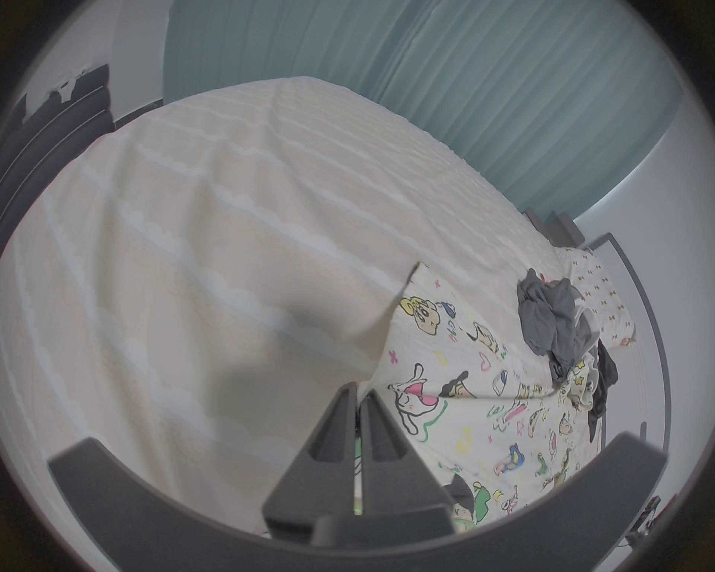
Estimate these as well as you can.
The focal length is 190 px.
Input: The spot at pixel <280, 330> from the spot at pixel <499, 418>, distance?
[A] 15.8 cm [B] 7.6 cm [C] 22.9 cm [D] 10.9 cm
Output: C
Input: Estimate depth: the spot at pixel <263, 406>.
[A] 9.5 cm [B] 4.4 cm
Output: A
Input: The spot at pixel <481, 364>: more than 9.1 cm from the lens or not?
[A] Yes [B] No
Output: A
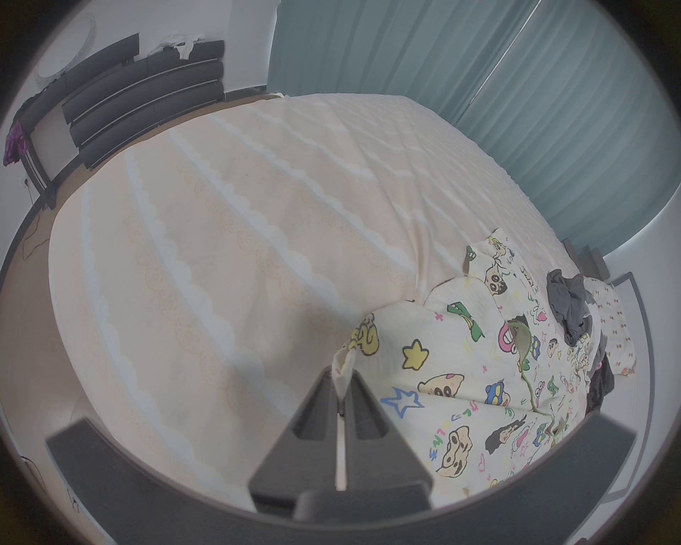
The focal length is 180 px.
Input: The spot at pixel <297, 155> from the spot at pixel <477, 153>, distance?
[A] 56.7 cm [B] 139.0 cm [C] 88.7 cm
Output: C
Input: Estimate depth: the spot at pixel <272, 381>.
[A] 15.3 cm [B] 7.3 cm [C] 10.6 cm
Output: C
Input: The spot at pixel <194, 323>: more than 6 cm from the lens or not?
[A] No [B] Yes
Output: B
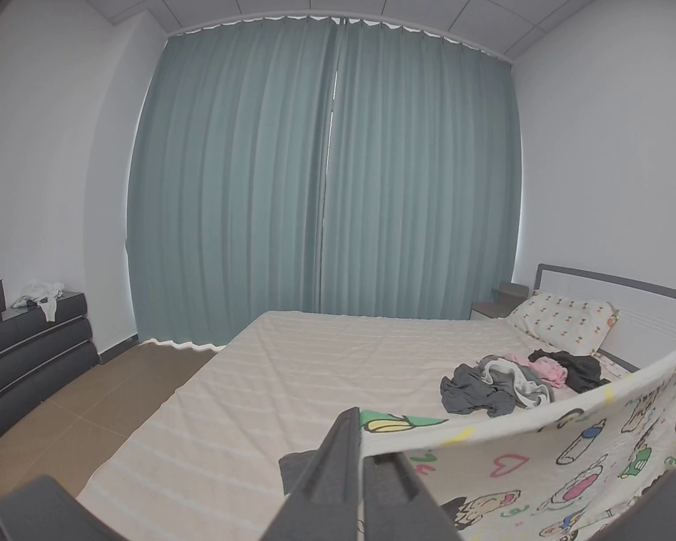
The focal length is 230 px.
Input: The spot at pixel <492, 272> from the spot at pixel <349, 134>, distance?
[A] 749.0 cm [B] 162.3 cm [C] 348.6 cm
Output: B
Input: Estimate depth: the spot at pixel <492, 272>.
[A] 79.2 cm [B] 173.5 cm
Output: B
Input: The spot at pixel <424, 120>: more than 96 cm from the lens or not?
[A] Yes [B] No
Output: A
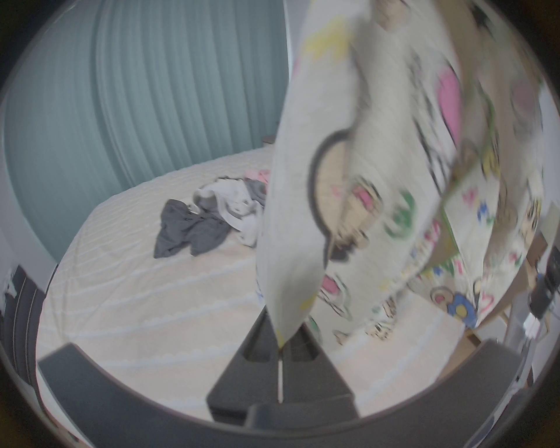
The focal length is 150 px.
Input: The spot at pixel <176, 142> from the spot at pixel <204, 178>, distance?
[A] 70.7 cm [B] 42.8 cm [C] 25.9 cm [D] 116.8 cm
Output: A
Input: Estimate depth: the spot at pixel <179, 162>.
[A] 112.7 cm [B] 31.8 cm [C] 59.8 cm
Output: A
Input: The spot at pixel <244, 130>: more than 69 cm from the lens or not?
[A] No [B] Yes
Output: B
